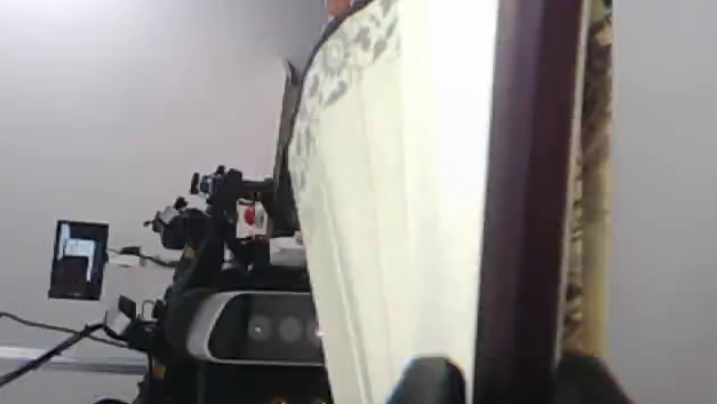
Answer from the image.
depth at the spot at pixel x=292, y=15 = 3.91 m
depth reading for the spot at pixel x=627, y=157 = 0.50 m
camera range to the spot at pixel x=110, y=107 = 3.82 m
